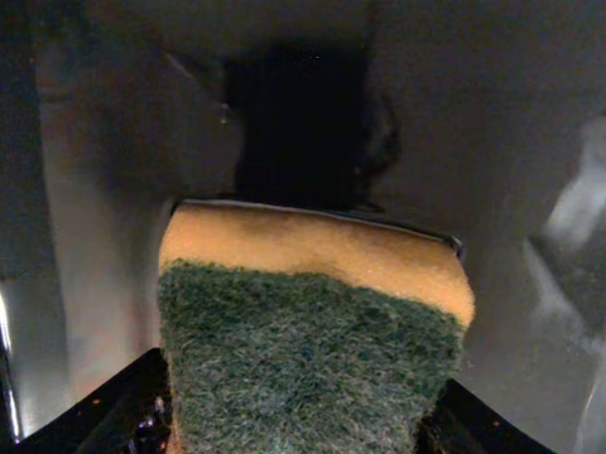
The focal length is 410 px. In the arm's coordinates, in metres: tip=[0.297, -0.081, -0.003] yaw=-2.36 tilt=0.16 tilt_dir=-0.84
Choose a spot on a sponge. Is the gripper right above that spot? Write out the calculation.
Sponge: at (306, 317)
Spot straight below the gripper: (279, 372)
Error right in the picture ≈ 0.003 m
Error up in the picture ≈ 0.026 m
Picture right, in the arm's axes = (cos(yaw), sin(yaw)) = (cos(-2.36), sin(-2.36)) = (-0.710, -0.704)
Picture up, in the arm's axes = (-sin(yaw), cos(yaw)) = (0.704, -0.710)
Move = error right × picture right + error up × picture up = 0.003 × (-0.710, -0.704) + 0.026 × (0.704, -0.710) = (0.016, -0.021) m
Target = tip + move = (0.297, -0.081) + (0.016, -0.021) = (0.313, -0.102) m
Length of the move = √(0.016² + (-0.021)²) = 0.026 m
Lined up (within 0.02 m)? 0.026 ≥ 0.02, so no
